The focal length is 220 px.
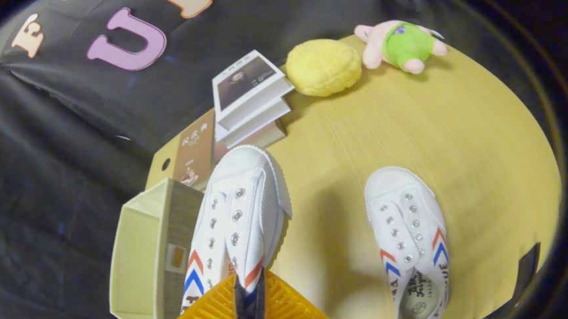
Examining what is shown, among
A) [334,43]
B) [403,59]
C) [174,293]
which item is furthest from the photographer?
[334,43]

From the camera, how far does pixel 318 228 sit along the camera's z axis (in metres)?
0.316

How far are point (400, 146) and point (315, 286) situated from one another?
0.281 m

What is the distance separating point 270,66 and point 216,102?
0.524 ft

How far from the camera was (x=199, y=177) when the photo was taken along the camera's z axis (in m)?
0.480

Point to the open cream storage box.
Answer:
(141, 256)

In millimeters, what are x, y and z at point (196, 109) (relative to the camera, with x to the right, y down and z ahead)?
(-370, -265, 875)

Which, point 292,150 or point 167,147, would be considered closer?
point 292,150

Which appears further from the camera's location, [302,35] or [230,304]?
[302,35]

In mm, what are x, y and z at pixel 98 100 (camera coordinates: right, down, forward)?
(-826, -372, 696)

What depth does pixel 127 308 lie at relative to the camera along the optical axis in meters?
0.228

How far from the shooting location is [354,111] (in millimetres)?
404

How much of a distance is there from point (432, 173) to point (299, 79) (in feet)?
1.034

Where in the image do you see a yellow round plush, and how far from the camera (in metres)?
(323, 67), 0.387 metres

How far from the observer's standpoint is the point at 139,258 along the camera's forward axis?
327 millimetres

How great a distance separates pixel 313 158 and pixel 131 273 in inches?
17.72

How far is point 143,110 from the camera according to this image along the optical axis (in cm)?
81.4

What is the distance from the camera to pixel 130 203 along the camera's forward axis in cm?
35.6

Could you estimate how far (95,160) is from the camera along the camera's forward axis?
0.736 m

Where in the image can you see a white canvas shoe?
(240,223)

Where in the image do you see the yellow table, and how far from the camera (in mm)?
(418, 131), 313 mm
